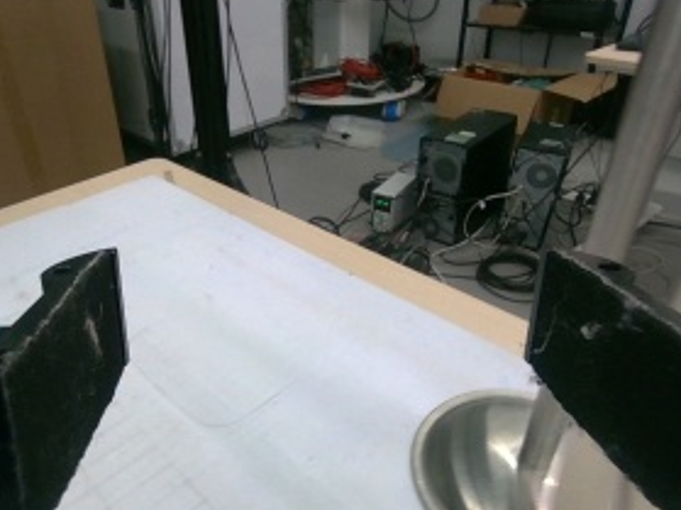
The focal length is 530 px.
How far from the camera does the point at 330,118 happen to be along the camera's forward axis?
2.997 m

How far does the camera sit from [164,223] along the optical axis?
644 millimetres

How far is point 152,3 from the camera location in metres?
1.668

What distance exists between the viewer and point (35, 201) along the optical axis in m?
0.710

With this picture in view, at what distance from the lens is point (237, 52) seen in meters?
2.319

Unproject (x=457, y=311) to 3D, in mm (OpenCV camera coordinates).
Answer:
(106, 52, 509)

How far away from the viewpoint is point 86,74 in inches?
72.75

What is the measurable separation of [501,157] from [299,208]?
29.54 inches

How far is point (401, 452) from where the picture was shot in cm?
37.0

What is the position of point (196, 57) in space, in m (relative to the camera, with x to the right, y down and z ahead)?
(-0.413, -0.567, 1.480)

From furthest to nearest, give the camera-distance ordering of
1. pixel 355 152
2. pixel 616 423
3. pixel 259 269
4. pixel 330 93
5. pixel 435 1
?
pixel 435 1 → pixel 330 93 → pixel 355 152 → pixel 259 269 → pixel 616 423

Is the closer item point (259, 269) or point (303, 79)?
point (259, 269)

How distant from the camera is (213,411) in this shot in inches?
15.43

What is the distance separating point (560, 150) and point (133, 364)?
158.1 cm

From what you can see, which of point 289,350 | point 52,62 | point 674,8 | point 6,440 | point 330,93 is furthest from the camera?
point 330,93

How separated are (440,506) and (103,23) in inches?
94.44

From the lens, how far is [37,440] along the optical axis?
65 mm

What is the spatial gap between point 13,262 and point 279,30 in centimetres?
217.9

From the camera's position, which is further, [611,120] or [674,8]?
[611,120]

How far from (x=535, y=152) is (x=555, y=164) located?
6.8 cm

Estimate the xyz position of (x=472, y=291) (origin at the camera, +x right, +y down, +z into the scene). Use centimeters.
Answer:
(38.4, 10.9, 164.0)

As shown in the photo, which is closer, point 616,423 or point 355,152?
point 616,423

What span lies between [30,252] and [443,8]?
3180 mm
